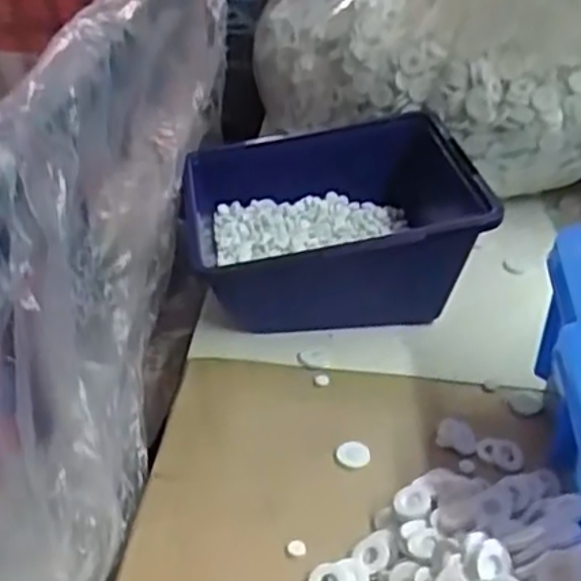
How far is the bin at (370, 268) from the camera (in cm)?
48.8
